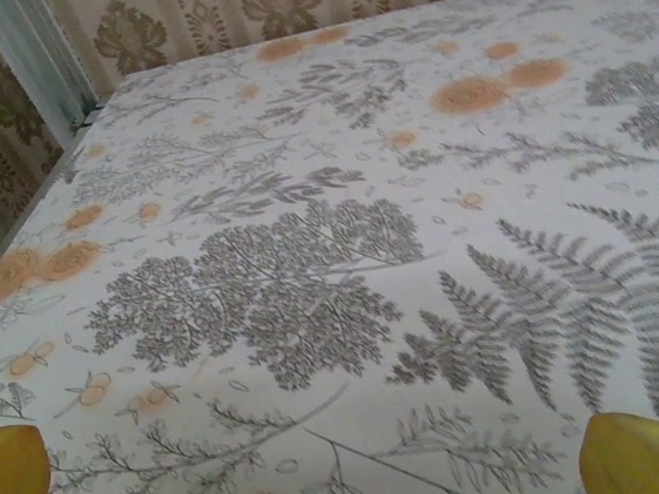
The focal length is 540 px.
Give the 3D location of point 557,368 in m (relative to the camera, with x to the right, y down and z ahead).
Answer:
(0.074, 0.039, 0.177)

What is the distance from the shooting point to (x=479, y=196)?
0.25 meters

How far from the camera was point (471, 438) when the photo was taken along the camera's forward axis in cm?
16.7

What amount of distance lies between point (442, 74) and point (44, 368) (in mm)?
276

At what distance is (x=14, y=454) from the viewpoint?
81mm

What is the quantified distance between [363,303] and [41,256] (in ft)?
0.64

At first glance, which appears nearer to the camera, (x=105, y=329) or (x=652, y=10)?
(x=105, y=329)

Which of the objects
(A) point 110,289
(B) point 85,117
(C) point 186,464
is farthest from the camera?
(B) point 85,117

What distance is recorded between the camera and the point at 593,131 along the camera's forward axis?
0.26 metres

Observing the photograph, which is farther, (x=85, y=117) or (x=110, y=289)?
(x=85, y=117)

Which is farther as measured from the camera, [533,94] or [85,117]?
[85,117]

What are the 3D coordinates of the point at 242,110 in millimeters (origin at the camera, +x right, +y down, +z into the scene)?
(-60, -94, 367)

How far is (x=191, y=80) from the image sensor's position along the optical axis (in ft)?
1.41

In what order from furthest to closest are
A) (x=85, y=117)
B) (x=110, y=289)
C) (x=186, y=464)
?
1. (x=85, y=117)
2. (x=110, y=289)
3. (x=186, y=464)

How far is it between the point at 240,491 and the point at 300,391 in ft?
0.13

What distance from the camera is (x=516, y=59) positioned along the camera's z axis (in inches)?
13.02

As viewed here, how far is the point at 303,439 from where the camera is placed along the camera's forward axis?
17.8 centimetres

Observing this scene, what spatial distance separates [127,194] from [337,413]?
20.9cm

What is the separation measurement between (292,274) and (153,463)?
0.311ft

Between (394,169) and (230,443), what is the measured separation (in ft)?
0.52

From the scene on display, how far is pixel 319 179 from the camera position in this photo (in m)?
0.29

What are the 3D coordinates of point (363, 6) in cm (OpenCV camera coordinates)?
(2.8, -20.0, 44.7)

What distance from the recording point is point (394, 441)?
17.1 cm
